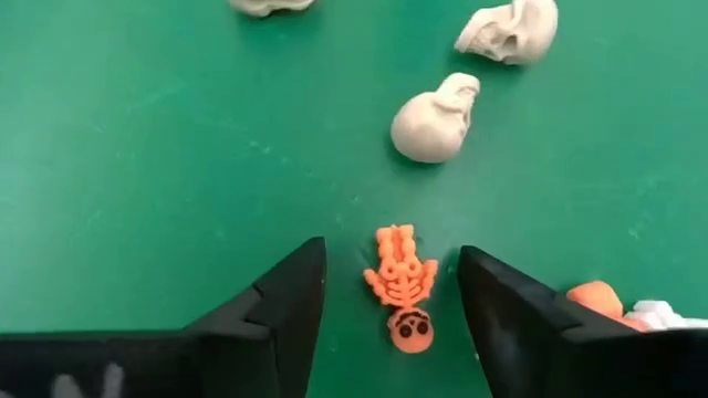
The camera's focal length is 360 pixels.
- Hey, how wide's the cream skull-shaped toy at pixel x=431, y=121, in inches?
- 0.9 in
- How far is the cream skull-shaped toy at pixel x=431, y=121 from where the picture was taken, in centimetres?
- 10.8 cm
